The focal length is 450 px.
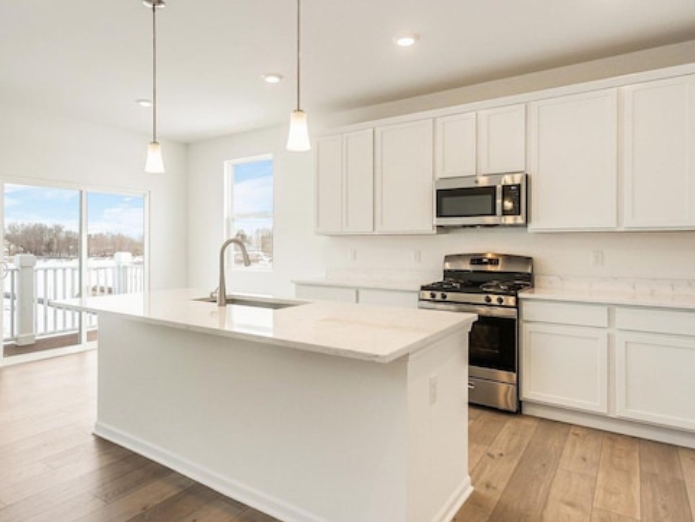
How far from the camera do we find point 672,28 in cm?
303

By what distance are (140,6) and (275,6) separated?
80cm

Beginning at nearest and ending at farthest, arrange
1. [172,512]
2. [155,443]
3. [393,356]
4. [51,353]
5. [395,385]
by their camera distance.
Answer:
1. [393,356]
2. [395,385]
3. [172,512]
4. [155,443]
5. [51,353]

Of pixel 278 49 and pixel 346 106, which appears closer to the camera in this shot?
pixel 278 49

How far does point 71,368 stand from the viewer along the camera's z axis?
446 centimetres

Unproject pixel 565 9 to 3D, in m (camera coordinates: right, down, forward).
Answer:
(1.30, -1.51, 2.75)

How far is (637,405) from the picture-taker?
301 cm

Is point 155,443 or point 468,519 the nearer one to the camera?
point 468,519

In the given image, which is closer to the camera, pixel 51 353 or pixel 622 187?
pixel 622 187

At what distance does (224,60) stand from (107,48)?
0.83 metres

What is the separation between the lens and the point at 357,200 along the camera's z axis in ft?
14.3

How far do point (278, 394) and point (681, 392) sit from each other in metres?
2.50

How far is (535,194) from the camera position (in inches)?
139

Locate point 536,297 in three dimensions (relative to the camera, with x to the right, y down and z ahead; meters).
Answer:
(1.35, 0.26, 3.30)

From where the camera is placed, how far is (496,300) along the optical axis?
11.2 feet

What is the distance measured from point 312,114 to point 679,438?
4.19 meters

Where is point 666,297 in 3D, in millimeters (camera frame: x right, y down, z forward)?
(2188, 246, 3221)

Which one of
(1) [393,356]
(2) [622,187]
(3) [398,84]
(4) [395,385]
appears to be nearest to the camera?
(1) [393,356]

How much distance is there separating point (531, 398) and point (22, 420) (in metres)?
3.68

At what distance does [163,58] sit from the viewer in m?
3.35

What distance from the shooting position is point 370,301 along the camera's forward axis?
13.4 ft

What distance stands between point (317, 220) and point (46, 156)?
301 centimetres

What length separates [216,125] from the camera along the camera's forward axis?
524 cm
